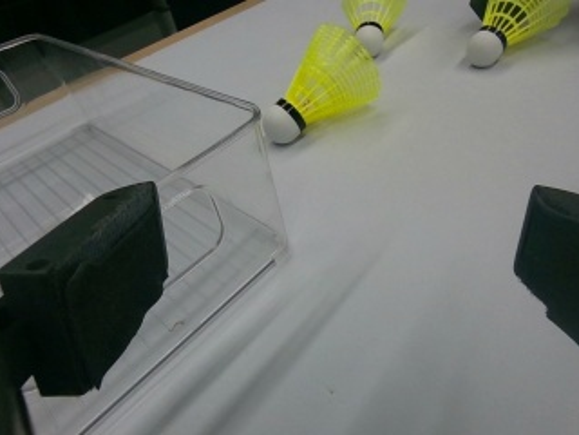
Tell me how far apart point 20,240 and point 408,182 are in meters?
0.236

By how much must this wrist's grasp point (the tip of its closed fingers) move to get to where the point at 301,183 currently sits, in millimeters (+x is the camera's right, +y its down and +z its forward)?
(-9, -22, 130)

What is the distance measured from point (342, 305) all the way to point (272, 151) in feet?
0.449

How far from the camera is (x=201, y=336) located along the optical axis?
17.5cm

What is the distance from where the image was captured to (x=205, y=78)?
1.277 ft

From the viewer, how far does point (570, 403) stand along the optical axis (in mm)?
127

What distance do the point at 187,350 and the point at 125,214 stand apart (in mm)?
106

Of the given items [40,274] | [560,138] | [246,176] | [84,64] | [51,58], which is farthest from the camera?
[51,58]

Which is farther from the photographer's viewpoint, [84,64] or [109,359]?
[84,64]

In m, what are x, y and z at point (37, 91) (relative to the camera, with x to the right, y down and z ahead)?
(-0.202, -0.101, 0.327)

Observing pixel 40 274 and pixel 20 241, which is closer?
pixel 40 274

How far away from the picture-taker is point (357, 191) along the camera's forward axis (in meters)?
0.227

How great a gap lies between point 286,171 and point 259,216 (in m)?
0.082

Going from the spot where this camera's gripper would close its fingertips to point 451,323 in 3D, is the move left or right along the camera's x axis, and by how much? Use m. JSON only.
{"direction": "right", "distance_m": 0.050}

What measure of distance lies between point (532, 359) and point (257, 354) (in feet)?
0.347

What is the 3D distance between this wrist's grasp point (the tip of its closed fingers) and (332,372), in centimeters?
7.1

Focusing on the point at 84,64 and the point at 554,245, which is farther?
the point at 84,64

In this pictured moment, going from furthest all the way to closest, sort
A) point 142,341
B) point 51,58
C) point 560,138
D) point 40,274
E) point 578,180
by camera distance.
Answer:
1. point 51,58
2. point 560,138
3. point 578,180
4. point 142,341
5. point 40,274

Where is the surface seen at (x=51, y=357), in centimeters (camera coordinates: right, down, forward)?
(-4.0, 2.3, 6.8)

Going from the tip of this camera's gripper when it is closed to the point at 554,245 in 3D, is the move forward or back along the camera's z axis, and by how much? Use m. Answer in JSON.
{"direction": "back", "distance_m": 0.036}

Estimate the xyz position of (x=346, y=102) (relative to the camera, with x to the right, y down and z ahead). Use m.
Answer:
(0.041, -0.081, 0.276)

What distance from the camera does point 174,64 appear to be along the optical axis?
432 millimetres

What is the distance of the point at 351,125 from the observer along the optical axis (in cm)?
28.0

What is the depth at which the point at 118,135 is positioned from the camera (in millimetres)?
310

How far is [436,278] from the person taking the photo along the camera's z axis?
174 millimetres

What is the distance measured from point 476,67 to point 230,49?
25.9cm

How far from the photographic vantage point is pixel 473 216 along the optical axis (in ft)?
0.643
